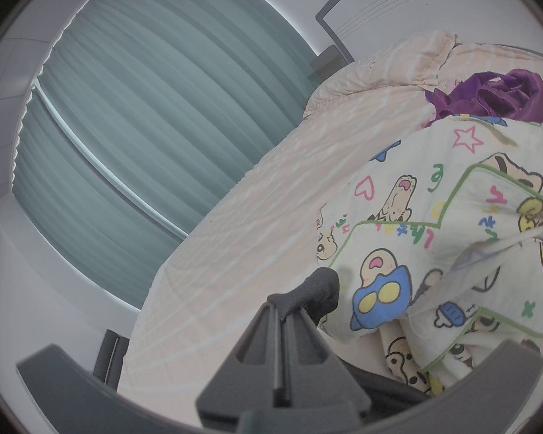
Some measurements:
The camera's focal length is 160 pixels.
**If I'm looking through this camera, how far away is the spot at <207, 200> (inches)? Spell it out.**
Fifty-one inches.

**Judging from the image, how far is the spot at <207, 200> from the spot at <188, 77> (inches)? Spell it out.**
Thirty-seven inches.

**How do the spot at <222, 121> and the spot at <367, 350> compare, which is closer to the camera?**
The spot at <367, 350>.

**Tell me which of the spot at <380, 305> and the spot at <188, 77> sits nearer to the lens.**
The spot at <380, 305>.

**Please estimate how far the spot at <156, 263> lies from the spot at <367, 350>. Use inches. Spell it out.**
Seventy-four inches.

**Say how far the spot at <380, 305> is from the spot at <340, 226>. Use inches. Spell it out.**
Three inches.

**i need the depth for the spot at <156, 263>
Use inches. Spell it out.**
Fifty-seven inches.

